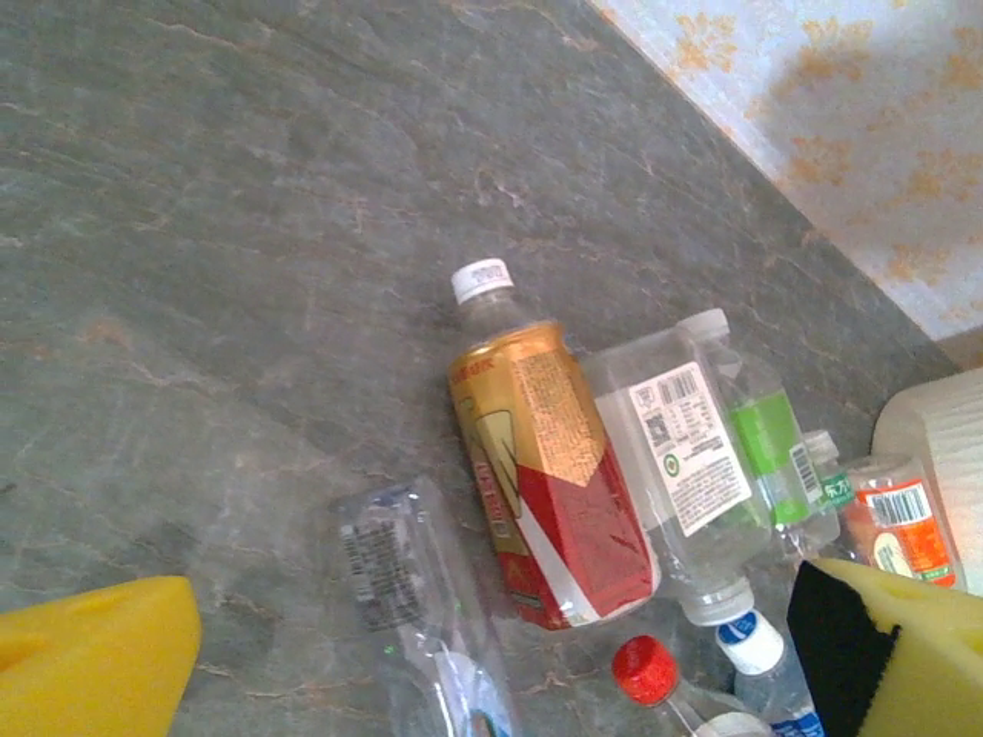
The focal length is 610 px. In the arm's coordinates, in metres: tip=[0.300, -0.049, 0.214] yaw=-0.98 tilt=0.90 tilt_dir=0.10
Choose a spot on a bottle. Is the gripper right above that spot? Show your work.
Bottle: pixel (578, 561)
Spot straight below the gripper: (258, 577)
Offset right in the image ≈ 0.125 m
Offset up in the image ≈ 0.007 m
Image right, in the arm's axes = (cos(yaw), sin(yaw)) = (cos(-0.98), sin(-0.98)) = (0.557, -0.830)
Image up, in the arm's axes = (-sin(yaw), cos(yaw)) = (0.830, 0.557)
Move = offset right · image right + offset up · image up = 0.125 · (0.557, -0.830) + 0.007 · (0.830, 0.557) = (0.075, -0.100) m
New position = tip + move = (0.300, -0.049) + (0.075, -0.100) = (0.375, -0.149) m
Distance to move = √(0.075² + (-0.100)²) = 0.125 m
Lined up (within 0.02 m)? 0.125 ≥ 0.02, so no
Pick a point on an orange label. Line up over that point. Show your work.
Orange label: pixel (899, 525)
Spot straight below the gripper: (258, 577)
Offset right in the image ≈ 0.406 m
Offset up in the image ≈ 0.029 m
Image right, in the arm's axes = (cos(yaw), sin(yaw)) = (cos(-0.98), sin(-0.98)) = (0.557, -0.830)
Image up, in the arm's axes = (-sin(yaw), cos(yaw)) = (0.830, 0.557)
Move = offset right · image right + offset up · image up = 0.406 · (0.557, -0.830) + 0.029 · (0.830, 0.557) = (0.250, -0.321) m
New position = tip + move = (0.300, -0.049) + (0.250, -0.321) = (0.550, -0.370) m
Distance to move = √(0.250² + (-0.321)²) = 0.407 m
Lined up before moving (within 0.02 m)? 0.407 ≥ 0.02, so no
